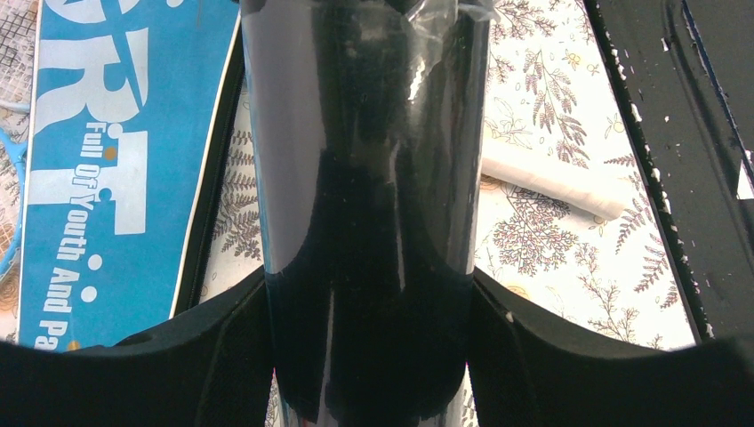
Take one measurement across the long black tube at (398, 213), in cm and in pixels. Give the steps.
Real size ≈ 5.6 cm
Opposite edges: (261, 213), (475, 213)
Size in pixels = 475 − 261 = 214 px
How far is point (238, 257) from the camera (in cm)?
30.5
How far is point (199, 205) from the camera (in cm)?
28.2
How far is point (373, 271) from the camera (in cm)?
9.2
